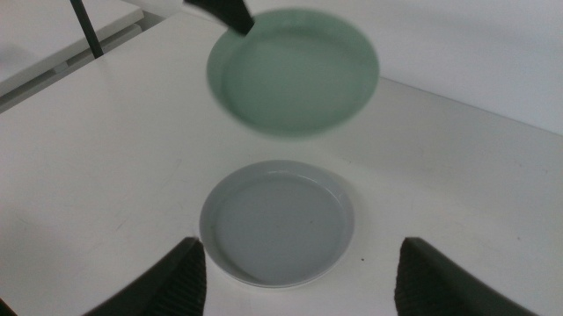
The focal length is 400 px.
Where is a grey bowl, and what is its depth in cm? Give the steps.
Pixel: (277, 219)
Opposite edges: (199, 223), (354, 223)
Size in pixels = 354 − 199 = 155 px
Actual size ≈ 18.5 cm
Distance from the camera = focal length × actual size ÷ size in pixels = 400 × 18.5 ÷ 155 = 47.7 cm
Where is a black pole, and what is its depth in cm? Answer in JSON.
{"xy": [86, 25], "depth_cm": 73.2}
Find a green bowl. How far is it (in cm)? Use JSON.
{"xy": [295, 71], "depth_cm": 42.8}
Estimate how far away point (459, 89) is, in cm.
63.8
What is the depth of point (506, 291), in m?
0.425
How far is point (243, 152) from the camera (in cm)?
57.6
